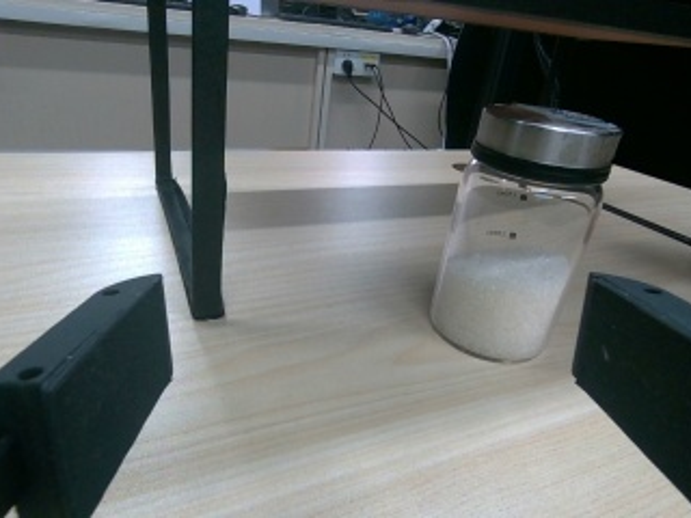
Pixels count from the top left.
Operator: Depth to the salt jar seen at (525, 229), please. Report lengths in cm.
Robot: Roughly 21.2 cm.
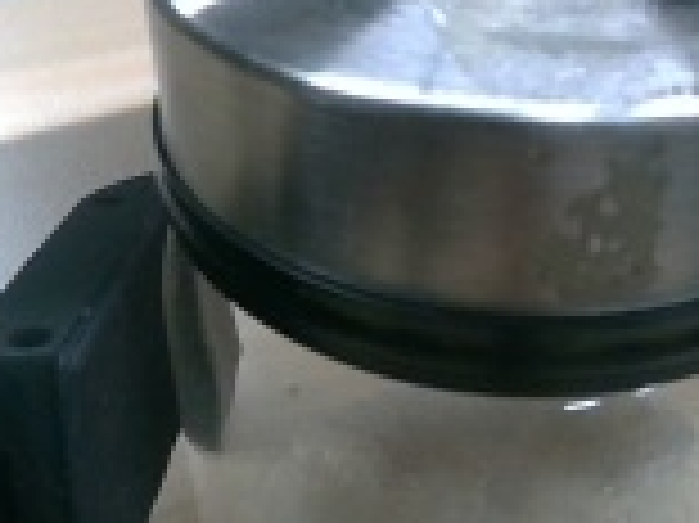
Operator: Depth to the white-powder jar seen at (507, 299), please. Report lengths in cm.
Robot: Roughly 6.1 cm.
